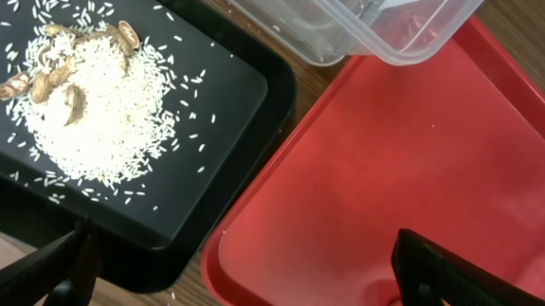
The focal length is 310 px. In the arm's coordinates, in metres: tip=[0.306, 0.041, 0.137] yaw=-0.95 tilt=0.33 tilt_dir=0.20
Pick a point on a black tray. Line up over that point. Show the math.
Black tray: pixel (152, 239)
Where the gripper would land: (218, 150)
Offset right in the picture ≈ -0.053 m
Offset up in the picture ≈ -0.072 m
Picture right, in the arm's axes = (cos(yaw), sin(yaw)) = (cos(-0.95), sin(-0.95)) = (0.582, -0.813)
Picture up, in the arm's axes = (-sin(yaw), cos(yaw)) = (0.813, 0.582)
Move = offset right · picture right + offset up · picture up = -0.053 · (0.582, -0.813) + (-0.072) · (0.813, 0.582) = (-0.089, 0.001) m
Goal = tip + move = (0.306, 0.041) + (-0.089, 0.001) = (0.217, 0.042) m
Distance to move = √((-0.089)² + 0.001²) = 0.089 m
Lined up already (within 0.02 m)? 0.089 ≥ 0.02, so no
